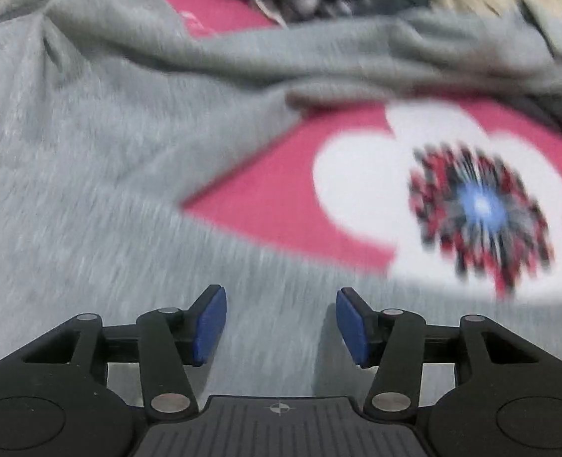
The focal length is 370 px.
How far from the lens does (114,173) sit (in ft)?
0.668

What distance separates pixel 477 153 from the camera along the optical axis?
0.283 m

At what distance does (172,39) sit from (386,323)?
0.233 m

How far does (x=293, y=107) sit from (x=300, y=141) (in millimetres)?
28

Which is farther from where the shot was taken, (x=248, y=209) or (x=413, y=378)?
(x=248, y=209)

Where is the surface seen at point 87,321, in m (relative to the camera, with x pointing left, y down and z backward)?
(0.051, 0.025, -0.088)

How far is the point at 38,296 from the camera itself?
5.50 inches

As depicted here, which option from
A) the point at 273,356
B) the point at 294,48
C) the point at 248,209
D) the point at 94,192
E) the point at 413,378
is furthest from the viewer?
the point at 294,48

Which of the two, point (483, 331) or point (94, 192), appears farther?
point (94, 192)

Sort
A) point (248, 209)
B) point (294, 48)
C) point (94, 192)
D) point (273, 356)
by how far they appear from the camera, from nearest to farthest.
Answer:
point (273, 356) < point (94, 192) < point (248, 209) < point (294, 48)

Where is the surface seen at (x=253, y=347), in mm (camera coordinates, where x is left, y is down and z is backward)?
(11, 47, -143)

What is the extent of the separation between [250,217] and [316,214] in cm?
3.9

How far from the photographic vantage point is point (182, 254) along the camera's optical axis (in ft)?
0.533

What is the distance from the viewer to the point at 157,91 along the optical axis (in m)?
0.240

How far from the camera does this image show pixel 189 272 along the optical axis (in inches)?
6.24

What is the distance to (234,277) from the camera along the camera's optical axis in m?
0.160

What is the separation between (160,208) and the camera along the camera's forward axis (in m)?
0.172

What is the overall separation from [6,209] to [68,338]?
0.125m

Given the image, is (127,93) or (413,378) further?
(127,93)

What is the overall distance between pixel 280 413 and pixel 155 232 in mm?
124

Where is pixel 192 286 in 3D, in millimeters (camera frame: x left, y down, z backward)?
(37, 25, -155)

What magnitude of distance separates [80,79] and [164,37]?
0.073 meters

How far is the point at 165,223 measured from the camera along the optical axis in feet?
0.556
